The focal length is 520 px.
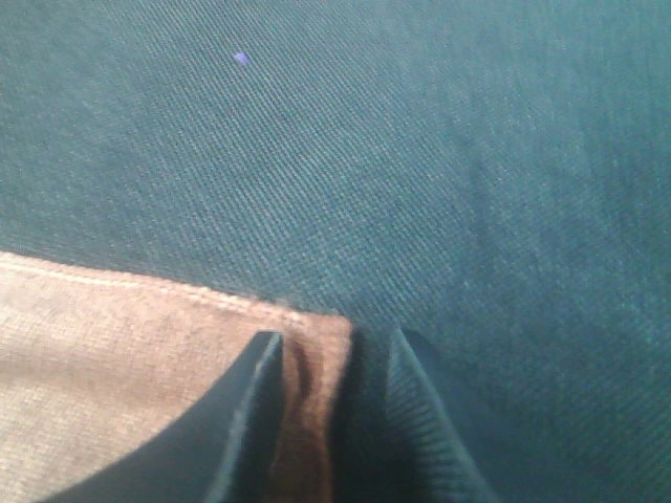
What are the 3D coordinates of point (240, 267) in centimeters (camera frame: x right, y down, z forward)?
(-2.5, 0.9, 13.7)

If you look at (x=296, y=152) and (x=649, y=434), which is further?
(x=296, y=152)

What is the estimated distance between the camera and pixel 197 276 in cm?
13.6

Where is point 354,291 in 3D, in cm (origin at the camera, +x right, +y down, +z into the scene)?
(0.5, 1.5, 13.4)

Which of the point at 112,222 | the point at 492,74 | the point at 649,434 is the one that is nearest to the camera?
the point at 649,434

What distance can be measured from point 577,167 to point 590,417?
0.073 meters

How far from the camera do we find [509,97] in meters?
0.170

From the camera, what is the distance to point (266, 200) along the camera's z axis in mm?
147

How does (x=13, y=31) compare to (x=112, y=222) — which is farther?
(x=13, y=31)

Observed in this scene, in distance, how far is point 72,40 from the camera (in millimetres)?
176

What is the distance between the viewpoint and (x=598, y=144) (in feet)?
0.530

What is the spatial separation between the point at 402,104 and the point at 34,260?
11.4cm

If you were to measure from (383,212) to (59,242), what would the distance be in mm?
87

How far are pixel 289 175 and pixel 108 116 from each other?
59 millimetres

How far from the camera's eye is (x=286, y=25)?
18.3 centimetres

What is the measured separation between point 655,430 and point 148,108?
0.160 metres

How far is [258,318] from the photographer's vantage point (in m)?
0.130

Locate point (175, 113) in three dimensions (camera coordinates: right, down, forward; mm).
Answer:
(-49, -37, 162)

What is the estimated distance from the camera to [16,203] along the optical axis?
143mm

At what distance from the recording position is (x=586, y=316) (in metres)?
0.133

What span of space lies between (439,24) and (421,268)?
3.83 inches

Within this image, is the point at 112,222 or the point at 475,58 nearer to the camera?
the point at 112,222

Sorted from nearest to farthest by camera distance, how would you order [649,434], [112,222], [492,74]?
1. [649,434]
2. [112,222]
3. [492,74]
